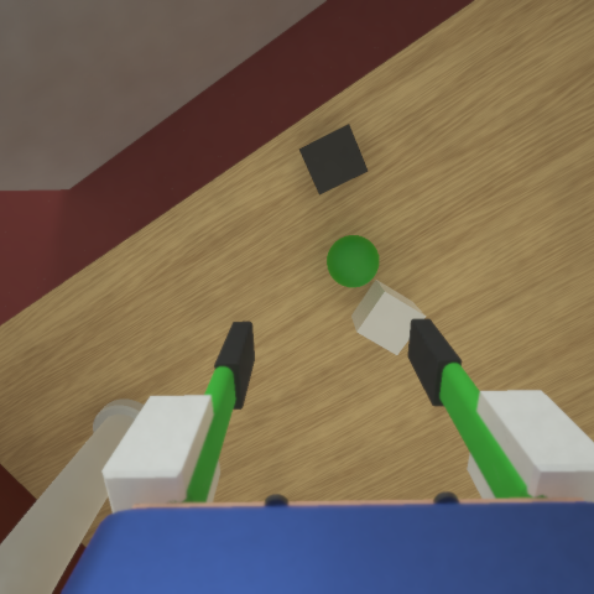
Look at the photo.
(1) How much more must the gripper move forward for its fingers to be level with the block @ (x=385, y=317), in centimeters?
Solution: 28.5 centimeters.
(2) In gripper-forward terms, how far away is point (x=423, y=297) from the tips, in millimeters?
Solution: 347 millimeters.
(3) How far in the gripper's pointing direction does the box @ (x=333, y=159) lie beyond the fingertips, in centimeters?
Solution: 33.6 centimeters.
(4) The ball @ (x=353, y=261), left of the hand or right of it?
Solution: Right.
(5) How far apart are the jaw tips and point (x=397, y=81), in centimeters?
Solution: 41.1 centimeters.
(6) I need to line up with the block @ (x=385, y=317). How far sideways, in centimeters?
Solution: 8.8 centimeters right.
